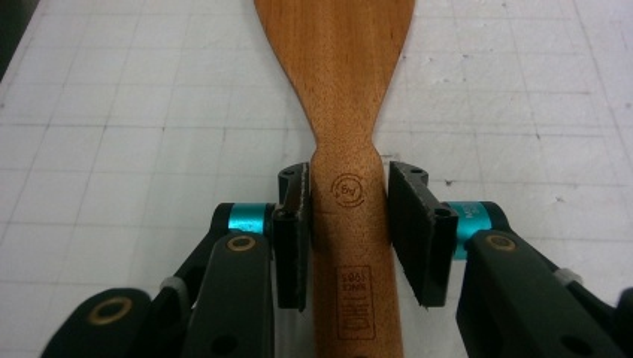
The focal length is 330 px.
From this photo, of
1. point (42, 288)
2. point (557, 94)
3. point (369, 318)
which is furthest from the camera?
point (557, 94)

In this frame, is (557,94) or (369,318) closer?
(369,318)

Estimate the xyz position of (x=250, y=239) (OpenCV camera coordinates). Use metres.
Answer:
(-0.014, 0.012, 0.066)

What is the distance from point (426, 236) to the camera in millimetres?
69

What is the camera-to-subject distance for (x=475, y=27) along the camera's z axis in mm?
141

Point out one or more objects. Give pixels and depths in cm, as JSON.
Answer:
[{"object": "stamped handle", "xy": [348, 246], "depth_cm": 8.7}]

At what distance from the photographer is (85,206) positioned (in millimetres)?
115

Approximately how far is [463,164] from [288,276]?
3.13 inches

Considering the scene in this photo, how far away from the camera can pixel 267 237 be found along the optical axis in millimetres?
73

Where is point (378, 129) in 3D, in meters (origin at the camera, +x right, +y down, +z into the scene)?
(0.023, -0.019, 0.122)

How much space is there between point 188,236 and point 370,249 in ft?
0.20

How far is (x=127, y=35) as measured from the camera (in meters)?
0.14

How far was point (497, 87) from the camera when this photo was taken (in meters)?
0.13

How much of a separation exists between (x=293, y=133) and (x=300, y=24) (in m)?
0.04

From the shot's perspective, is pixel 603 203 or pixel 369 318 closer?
pixel 369 318

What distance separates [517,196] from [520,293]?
73 millimetres

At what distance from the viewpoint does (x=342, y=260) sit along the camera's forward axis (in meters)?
0.09

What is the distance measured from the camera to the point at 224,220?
75 millimetres
